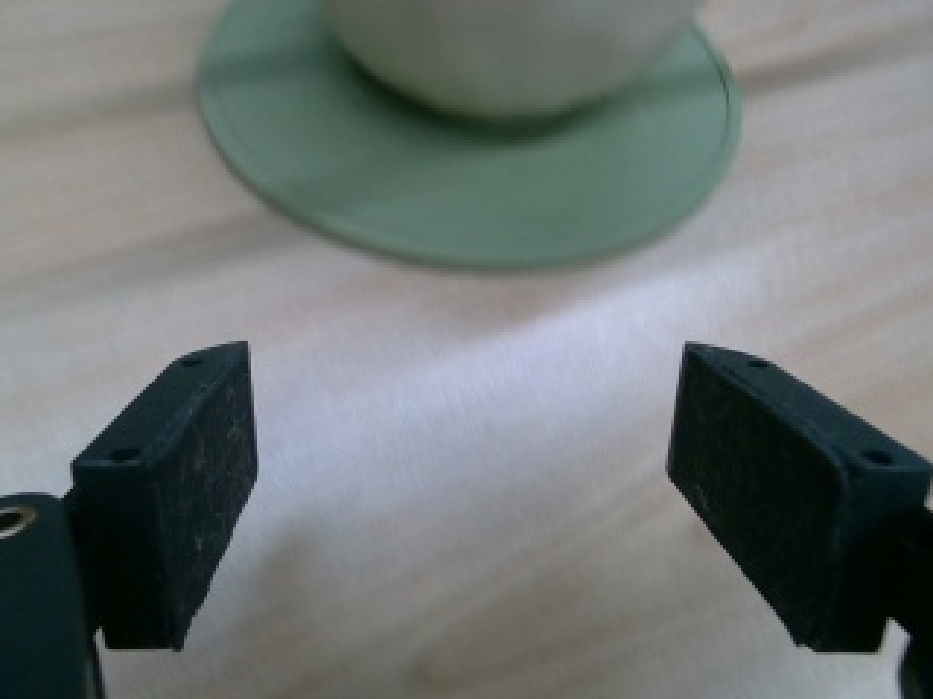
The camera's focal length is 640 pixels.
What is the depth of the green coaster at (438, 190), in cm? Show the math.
Real span ≈ 14.2 cm
Edges: (206, 118), (726, 161)
Span in the image = √((726 − 206)² + (161 − 118)²) = 522 px
Distance from the camera = focal length × real span ÷ span in the image = 640 × 14.2 ÷ 522 = 17.4 cm
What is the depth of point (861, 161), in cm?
18.0
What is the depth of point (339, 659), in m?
0.11
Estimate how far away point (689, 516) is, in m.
0.12
